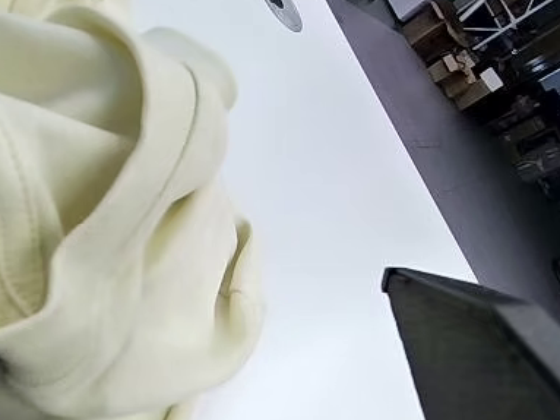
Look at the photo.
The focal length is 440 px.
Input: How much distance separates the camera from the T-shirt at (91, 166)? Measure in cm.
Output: That's 8.3 centimetres.
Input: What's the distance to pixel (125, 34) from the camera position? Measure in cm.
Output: 8.8 centimetres from the camera.
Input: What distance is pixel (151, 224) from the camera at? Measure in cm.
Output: It's 8.9 centimetres away.
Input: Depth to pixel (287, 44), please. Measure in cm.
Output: Pixel (287, 44) sits about 38.5 centimetres away.
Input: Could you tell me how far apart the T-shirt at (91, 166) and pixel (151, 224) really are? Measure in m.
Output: About 0.017 metres, straight-line.
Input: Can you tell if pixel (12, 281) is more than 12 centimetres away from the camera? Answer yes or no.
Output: No.
